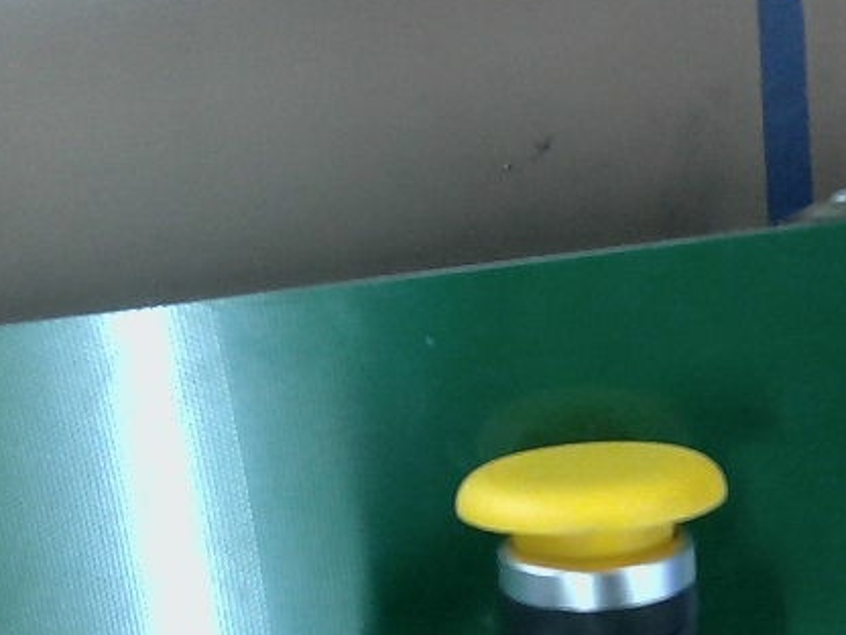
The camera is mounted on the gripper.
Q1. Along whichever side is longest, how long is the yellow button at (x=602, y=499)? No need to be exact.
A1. roughly 4 cm

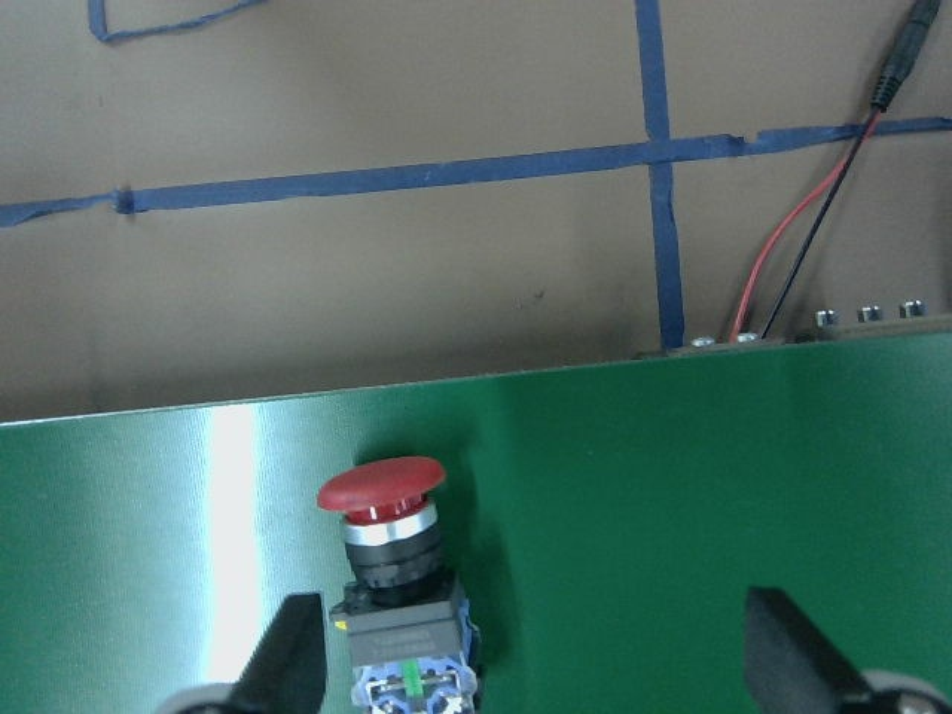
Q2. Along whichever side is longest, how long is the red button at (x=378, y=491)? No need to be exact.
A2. roughly 4 cm

